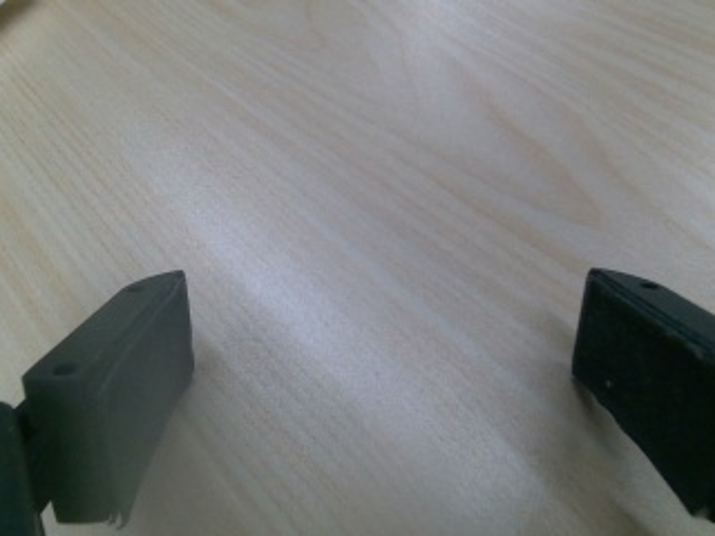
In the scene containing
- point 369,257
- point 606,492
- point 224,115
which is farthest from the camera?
point 224,115

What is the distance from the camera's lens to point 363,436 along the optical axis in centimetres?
9.7

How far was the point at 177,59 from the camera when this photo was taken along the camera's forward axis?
149mm

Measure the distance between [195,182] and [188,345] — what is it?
0.160 ft

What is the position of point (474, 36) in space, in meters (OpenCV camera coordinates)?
(0.037, -0.073, 0.155)

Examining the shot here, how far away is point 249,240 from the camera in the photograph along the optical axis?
0.388 ft

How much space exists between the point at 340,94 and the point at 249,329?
0.076 metres

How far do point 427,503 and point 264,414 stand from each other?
3.6 cm

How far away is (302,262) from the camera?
0.115m

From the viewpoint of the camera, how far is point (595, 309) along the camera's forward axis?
8.4 cm

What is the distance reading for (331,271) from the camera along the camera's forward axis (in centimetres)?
11.4

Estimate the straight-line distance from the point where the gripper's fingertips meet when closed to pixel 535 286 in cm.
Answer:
3.6

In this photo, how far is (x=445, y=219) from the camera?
121 millimetres

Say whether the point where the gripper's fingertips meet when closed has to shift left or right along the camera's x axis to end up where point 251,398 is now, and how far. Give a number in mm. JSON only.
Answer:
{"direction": "left", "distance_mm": 26}

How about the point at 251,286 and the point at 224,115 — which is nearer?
the point at 251,286

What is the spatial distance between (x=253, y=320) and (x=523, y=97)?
10.0 centimetres

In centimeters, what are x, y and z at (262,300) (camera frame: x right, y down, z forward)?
(-2.2, 0.7, 11.0)

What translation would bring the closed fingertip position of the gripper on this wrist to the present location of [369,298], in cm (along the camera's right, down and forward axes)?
(-0.2, 0.0, -0.2)

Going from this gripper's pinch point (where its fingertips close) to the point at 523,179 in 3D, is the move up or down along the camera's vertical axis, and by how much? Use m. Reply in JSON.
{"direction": "up", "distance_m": 0.029}

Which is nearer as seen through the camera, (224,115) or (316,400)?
(316,400)

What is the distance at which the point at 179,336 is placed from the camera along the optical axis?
85 millimetres

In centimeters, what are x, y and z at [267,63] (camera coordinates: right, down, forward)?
(-2.8, -6.3, 14.8)

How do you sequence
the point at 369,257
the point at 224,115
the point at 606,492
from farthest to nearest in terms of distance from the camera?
1. the point at 224,115
2. the point at 369,257
3. the point at 606,492

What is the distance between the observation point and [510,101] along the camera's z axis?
141 mm

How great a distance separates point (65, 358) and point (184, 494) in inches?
1.77

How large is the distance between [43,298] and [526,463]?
0.364 ft
